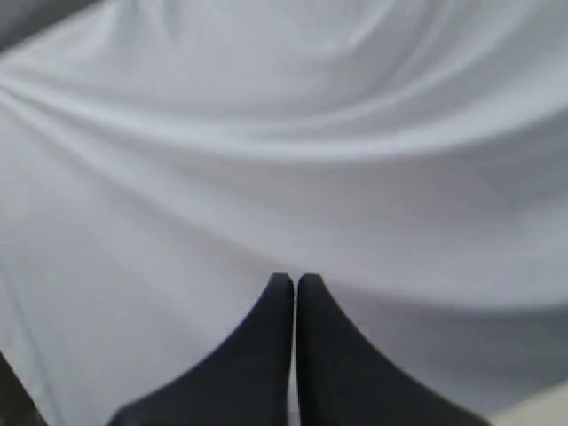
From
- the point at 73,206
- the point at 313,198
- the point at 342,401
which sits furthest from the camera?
the point at 73,206

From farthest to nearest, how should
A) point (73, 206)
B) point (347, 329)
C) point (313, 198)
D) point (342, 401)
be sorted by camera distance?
point (73, 206) → point (313, 198) → point (347, 329) → point (342, 401)

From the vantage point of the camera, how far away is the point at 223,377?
0.069m

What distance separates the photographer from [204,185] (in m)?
0.701

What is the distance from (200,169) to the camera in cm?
69.8

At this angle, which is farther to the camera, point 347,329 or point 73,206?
point 73,206

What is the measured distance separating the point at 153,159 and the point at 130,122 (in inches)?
2.82

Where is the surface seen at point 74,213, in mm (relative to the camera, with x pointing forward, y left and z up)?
(727, 343, -29)

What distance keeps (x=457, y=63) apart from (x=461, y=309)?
35.4cm

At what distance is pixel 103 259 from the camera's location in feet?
2.292

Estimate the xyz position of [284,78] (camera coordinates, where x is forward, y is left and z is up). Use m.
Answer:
(0.680, -0.002, 0.182)

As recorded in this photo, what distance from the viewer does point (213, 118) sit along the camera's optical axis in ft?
2.363

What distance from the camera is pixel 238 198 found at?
0.694 metres

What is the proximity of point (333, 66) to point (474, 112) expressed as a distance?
0.674 ft

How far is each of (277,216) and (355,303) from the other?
0.605ft

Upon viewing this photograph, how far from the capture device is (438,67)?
1.937 feet

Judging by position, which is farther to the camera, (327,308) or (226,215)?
(226,215)

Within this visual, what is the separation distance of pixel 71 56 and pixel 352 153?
547mm

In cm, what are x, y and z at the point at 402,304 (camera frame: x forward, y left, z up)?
(67.5, -18.3, -16.8)

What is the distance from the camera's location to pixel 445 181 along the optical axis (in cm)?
62.6

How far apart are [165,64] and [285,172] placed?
0.978ft

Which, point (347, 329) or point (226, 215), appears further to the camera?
point (226, 215)

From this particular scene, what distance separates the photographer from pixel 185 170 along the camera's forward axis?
2.326 ft
